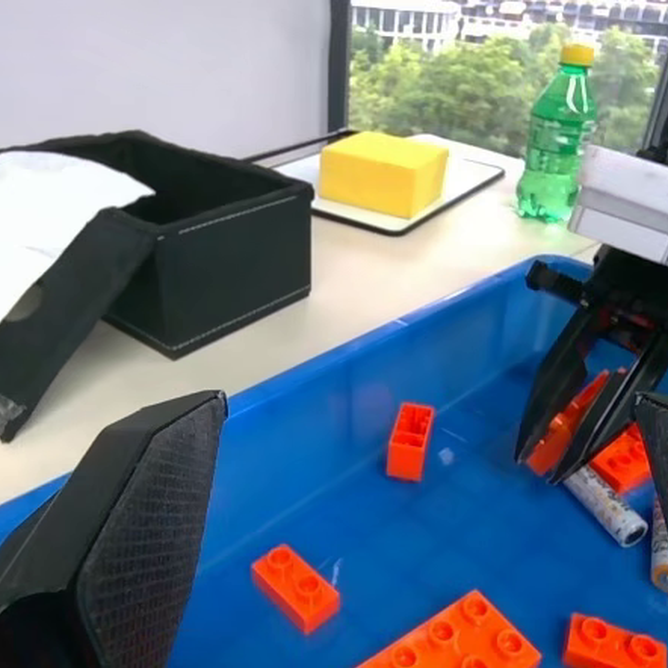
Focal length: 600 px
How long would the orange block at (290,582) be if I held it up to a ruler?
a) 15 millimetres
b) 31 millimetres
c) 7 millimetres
b)
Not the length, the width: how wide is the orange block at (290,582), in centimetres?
1.7 centimetres
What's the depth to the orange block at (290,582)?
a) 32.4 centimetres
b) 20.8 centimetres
b)
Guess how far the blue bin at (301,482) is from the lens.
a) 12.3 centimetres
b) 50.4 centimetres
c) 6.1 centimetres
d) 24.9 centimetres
d)
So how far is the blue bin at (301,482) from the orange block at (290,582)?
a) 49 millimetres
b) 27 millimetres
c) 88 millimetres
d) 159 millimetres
a)
